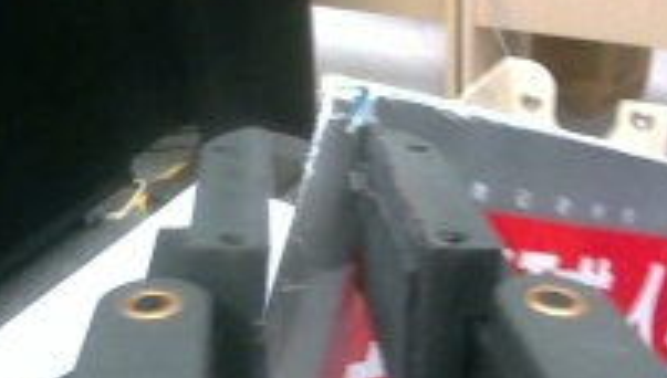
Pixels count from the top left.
Query: Which is nearer to us in this shot, the spot at (144, 11) or the spot at (48, 376)?
A: the spot at (48, 376)
B: the spot at (144, 11)
Result: A
Query: Now find how far the spot at (144, 11) is from the spot at (569, 97).
A: 112.0 centimeters
B: 62.5 centimeters
Result: A
Query: In this picture, how far from the camera is the spot at (648, 134)?
A: 66.3 centimeters
B: 35.0 centimeters
C: 18.4 centimeters
Result: B
Query: Can you see whether the spot at (569, 97) or the spot at (509, 87) is farther from the camera?
A: the spot at (569, 97)
B: the spot at (509, 87)
Result: A
Query: Quick one: depth of the spot at (21, 326)?
A: 21.7 centimeters
B: 47.4 centimeters
C: 103.4 centimeters
D: 9.9 centimeters
Result: B
Query: Camera-to-spot at (114, 190) range?
A: 86.9 centimeters
B: 167.4 centimeters
Result: B
